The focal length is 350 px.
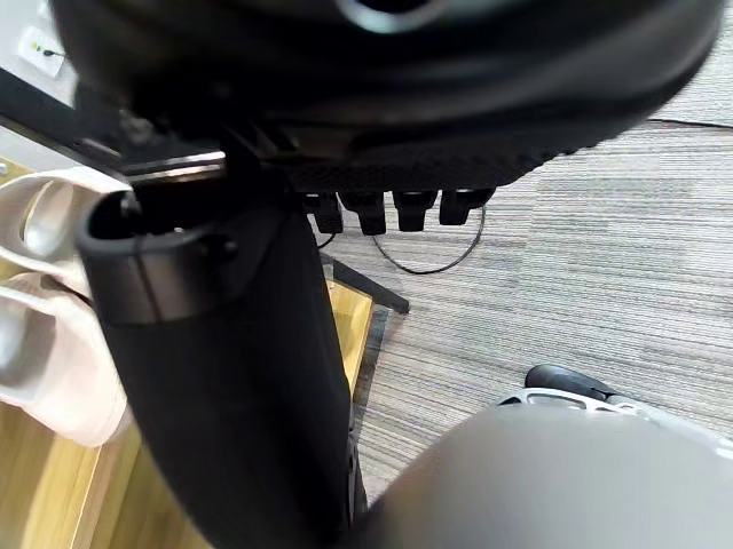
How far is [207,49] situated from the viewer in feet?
0.128

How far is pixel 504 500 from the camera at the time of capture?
0.084m

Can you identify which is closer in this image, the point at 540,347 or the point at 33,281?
the point at 33,281

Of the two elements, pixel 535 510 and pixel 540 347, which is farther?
pixel 540 347

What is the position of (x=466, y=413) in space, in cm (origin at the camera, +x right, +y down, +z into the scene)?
(15.4, 22.1, 57.1)

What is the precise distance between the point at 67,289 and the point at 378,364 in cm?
49.7

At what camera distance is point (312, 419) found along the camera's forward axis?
5.2 cm

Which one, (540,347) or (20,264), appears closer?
(20,264)

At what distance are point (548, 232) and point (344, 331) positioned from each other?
387mm

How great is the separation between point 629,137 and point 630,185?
8.8cm

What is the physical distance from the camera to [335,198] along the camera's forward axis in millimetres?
95

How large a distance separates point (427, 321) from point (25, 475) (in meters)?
0.546

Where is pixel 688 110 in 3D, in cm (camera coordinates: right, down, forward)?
(50.3, -27.5, 53.5)

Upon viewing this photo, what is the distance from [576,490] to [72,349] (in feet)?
1.044

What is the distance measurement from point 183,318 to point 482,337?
0.597 metres

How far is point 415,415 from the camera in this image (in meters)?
0.609

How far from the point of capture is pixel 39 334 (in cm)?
26.1

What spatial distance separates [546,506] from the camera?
8.3 centimetres

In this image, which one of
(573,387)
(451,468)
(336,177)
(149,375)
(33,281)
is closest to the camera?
(149,375)

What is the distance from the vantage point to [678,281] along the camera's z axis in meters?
0.492

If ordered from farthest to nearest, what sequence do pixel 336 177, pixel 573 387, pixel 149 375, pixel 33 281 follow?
1. pixel 573 387
2. pixel 33 281
3. pixel 336 177
4. pixel 149 375

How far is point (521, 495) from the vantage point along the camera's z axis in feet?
0.280

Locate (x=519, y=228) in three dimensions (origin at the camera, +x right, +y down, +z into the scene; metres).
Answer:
(0.258, -0.095, 0.608)
